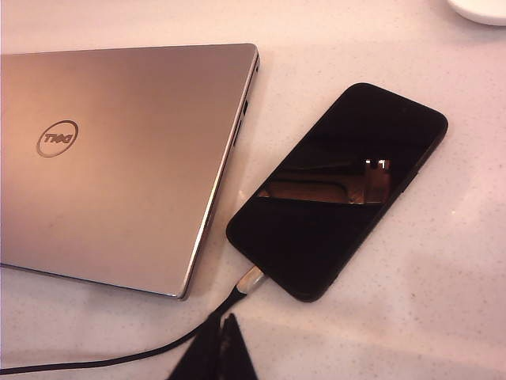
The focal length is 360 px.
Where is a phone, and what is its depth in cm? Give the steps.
Pixel: (341, 190)
Opposite edges: (264, 273), (403, 98)
Span in pixels = √((403 - 264)² + (273 - 98)²) = 223 px
True span ≈ 16.3 cm
Distance from the camera = focal length · true span / span in pixels = 360 · 16.3 / 223 = 26.3 cm
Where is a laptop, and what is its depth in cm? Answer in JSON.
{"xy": [119, 158], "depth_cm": 29.0}
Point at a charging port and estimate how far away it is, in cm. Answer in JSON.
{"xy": [261, 271], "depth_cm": 23.2}
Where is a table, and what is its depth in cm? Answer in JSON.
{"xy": [443, 300], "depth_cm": 20.6}
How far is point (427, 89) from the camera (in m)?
0.281
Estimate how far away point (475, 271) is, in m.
0.210
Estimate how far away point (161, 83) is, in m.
0.325
